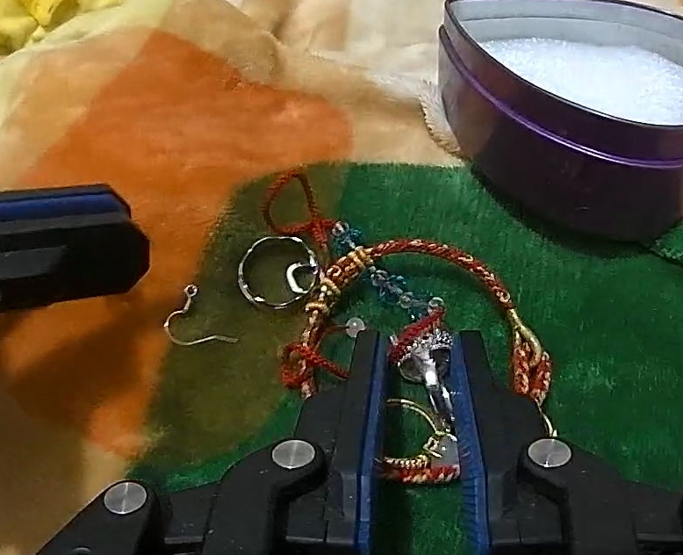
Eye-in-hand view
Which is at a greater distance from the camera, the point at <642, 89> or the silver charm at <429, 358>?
the point at <642, 89>
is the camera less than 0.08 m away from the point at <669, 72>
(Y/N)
N
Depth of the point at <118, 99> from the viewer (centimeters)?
approximately 16.3 cm
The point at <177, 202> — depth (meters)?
approximately 0.143 m
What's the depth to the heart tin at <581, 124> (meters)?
approximately 0.110 m
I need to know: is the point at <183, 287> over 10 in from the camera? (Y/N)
N
